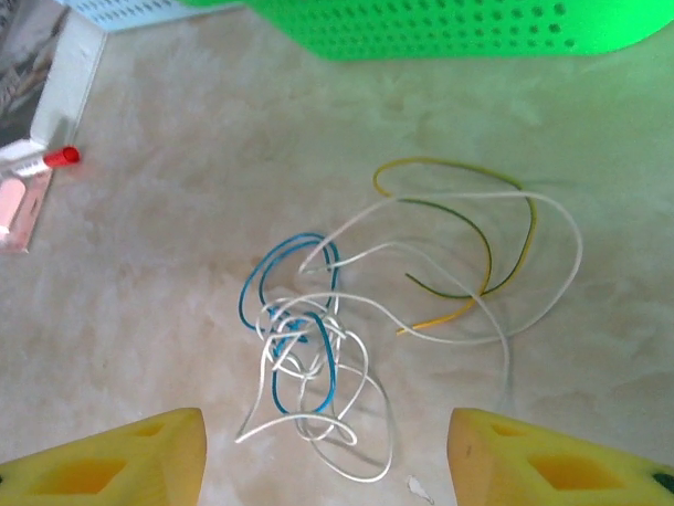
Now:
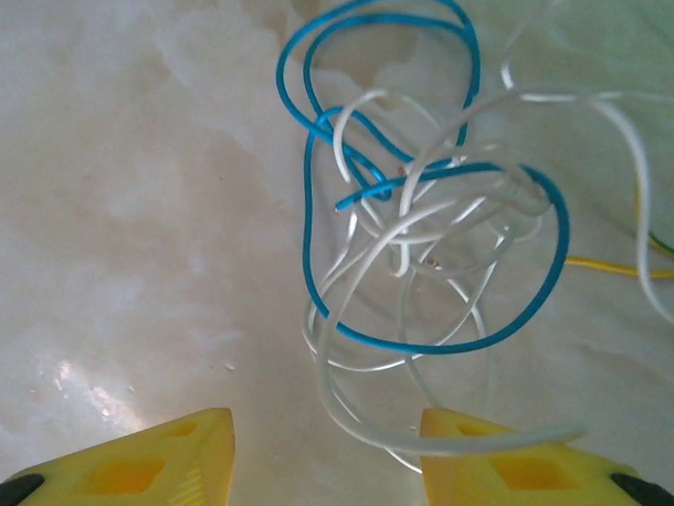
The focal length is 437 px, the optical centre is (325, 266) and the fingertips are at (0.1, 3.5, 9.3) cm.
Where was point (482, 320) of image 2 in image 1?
[375, 382]
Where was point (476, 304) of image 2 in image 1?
[367, 374]
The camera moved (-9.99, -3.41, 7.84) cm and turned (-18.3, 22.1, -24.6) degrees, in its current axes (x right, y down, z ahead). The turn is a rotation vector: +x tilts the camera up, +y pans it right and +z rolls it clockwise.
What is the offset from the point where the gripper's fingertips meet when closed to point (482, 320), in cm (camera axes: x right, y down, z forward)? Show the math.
Same point in image 1: (375, 382)
Lens distortion: small
Corrected for the turn = (375, 382) rotated by (18.3, -22.1, 24.6) degrees = (184, 218)
Parallax in x = 184 - 482 = -298 px
Pixels from centre = 184 - 325 = -141 px
Depth = (focal length * move right - pixels from centre * move ahead) / parallax = (437 * (-9.99) - (-141) * 7.84) / (-298) = (-4365.63 - (-1105.44)) / (-298) = -3260.19 / (-298) = 10.9 cm
Right of the camera = (x - centre x) * depth / focal length = (482 - 325) * 10.9 / 437 = 3.9 cm
Down from the camera = (y - centre y) * depth / focal length = (320 - 266) * 10.9 / 437 = 1.3 cm
Offset = (right, down, depth) - fingertips = (3.9, 1.3, 10.9) - (0.1, 3.5, 9.3) = (3.8, -2.2, 1.6) cm
Is that point where the fingertips would close? no
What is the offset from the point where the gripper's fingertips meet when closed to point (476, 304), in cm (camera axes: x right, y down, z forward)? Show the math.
Same point in image 1: (367, 374)
Lens distortion: small
Corrected for the turn = (367, 374) rotated by (18.3, -22.1, 24.6) degrees = (179, 207)
Parallax in x = 179 - 476 = -297 px
Pixels from centre = 179 - 325 = -146 px
Depth = (focal length * move right - pixels from centre * move ahead) / parallax = (437 * (-9.99) - (-146) * 7.84) / (-297) = (-4365.63 - (-1144.64)) / (-297) = -3220.99 / (-297) = 10.8 cm
Right of the camera = (x - centre x) * depth / focal length = (476 - 325) * 10.8 / 437 = 3.7 cm
Down from the camera = (y - centre y) * depth / focal length = (304 - 266) * 10.8 / 437 = 0.9 cm
Offset = (right, down, depth) - fingertips = (3.7, 0.9, 10.8) - (0.1, 3.5, 9.3) = (3.6, -2.6, 1.5) cm
Is that point where the fingertips would close? no
